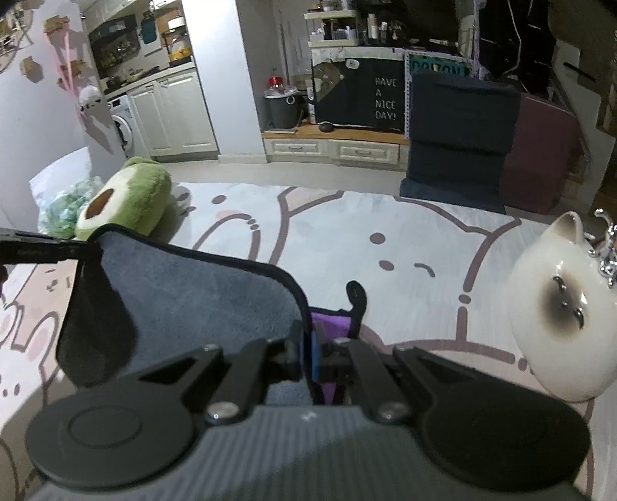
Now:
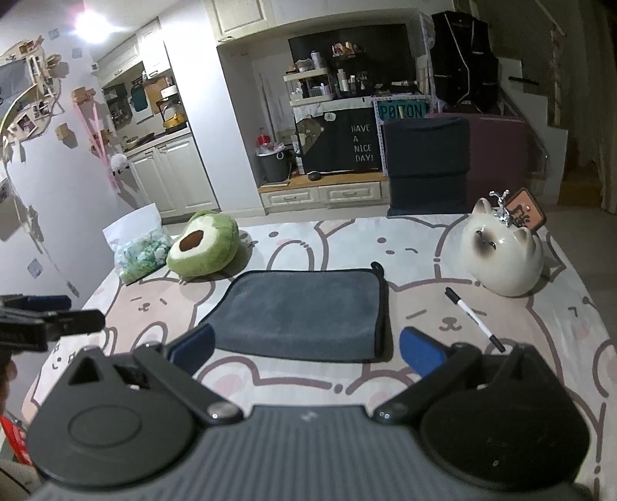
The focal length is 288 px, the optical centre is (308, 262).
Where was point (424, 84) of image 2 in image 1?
[467, 47]
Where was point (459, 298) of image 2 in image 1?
hidden
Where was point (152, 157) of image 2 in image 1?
[153, 91]
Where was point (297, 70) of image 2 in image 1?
[321, 9]
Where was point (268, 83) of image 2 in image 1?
[289, 22]
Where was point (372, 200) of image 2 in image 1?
[387, 164]
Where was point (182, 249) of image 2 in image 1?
[88, 215]
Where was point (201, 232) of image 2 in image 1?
[111, 192]
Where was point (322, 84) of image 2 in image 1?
[348, 27]
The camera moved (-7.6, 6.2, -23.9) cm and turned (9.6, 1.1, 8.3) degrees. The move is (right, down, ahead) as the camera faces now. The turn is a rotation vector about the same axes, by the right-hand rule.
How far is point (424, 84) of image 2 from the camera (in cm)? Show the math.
In image 1: (467, 47)
Lens distortion: too large to triangulate
Estimated depth ≈ 161.7 cm
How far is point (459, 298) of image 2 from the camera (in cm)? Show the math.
In image 1: hidden, so can't triangulate
Estimated depth ≈ 40.9 cm
